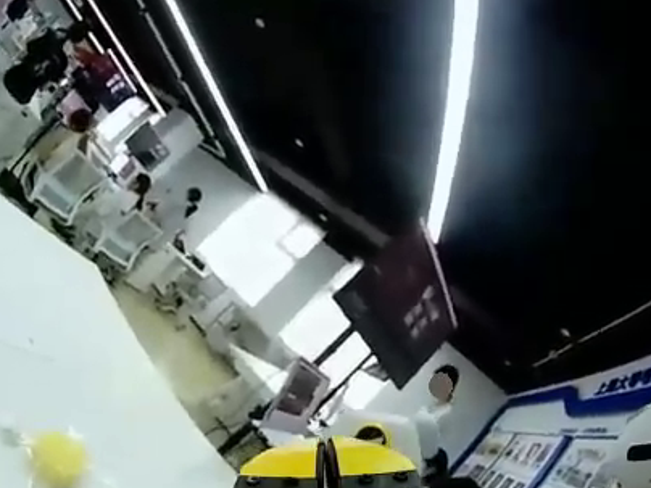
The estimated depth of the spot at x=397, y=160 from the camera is 3.11 metres.
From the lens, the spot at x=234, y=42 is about 3.15 metres away.
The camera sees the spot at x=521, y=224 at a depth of 2.45 metres.
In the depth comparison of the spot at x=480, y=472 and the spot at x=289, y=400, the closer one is the spot at x=289, y=400.
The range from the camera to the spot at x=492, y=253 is 2.96 metres.
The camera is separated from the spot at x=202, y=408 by 2.77 metres.
